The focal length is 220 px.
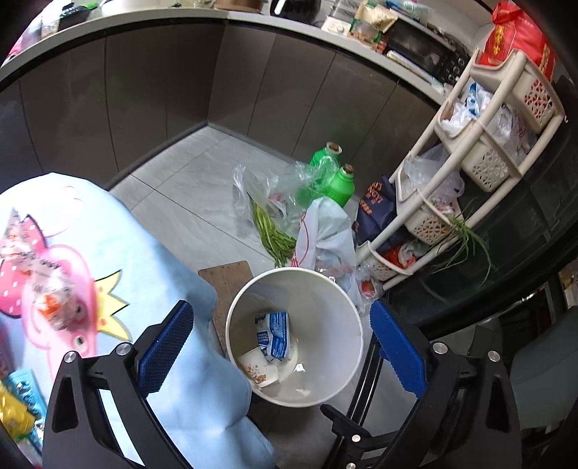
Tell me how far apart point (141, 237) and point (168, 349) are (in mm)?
141

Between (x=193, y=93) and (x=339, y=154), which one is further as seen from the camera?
(x=193, y=93)

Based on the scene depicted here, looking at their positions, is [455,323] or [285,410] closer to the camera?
[455,323]

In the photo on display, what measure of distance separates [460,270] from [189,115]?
4.794ft

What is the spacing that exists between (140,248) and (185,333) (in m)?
0.117

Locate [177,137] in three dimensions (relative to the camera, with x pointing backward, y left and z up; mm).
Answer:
(-1079, 613, 609)

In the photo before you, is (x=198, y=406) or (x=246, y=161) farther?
(x=246, y=161)

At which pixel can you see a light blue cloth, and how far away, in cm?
(119, 253), 16.1 cm

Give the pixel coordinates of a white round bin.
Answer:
(347, 325)

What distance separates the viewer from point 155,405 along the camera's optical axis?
4.26 inches

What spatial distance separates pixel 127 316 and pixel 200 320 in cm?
6.5

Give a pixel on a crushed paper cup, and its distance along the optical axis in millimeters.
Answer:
(258, 370), 390 millimeters

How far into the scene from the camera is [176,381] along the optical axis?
0.125 metres

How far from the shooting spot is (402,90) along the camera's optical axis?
0.694m

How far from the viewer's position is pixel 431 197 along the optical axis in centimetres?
60.3

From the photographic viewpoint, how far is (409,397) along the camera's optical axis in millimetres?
683

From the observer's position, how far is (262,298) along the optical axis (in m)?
0.387

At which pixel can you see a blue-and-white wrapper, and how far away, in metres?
[274, 334], 0.420 metres

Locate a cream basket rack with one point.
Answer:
(481, 152)

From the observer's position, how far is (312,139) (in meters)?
1.079

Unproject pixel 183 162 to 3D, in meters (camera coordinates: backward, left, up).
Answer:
(-1.025, 0.524, 0.417)

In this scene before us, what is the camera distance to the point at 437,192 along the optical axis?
60.4 centimetres
